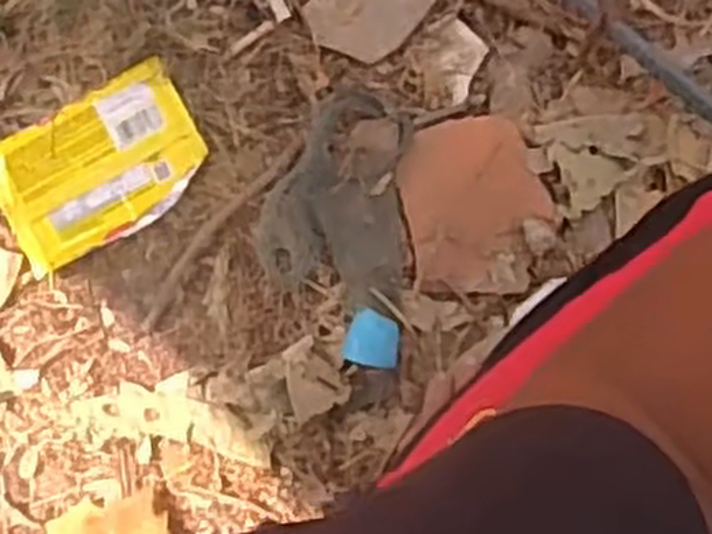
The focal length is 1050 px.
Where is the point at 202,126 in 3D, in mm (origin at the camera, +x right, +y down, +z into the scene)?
(-103, -95, 700)

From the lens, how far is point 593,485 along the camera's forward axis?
24.4cm

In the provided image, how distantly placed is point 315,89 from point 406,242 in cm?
11.7

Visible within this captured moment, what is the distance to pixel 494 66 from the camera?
0.681 m

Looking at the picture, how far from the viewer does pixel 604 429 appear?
24.5 cm

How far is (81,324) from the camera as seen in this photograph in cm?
71.3

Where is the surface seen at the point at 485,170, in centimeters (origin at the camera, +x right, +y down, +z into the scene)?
(7.9, -6.0, 65.0)

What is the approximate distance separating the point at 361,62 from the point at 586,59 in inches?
5.62

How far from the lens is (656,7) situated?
658mm

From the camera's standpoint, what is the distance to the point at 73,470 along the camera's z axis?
715 mm

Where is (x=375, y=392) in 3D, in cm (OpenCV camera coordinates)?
(1.2, 8.2, 68.5)

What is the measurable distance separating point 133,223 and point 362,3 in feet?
0.695

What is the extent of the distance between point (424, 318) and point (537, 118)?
0.482 ft

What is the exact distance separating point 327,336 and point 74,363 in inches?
7.02

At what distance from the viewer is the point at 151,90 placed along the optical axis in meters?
0.698

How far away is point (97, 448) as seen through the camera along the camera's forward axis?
27.78 inches

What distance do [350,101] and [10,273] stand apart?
25.9 centimetres

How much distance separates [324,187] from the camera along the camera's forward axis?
0.679 metres
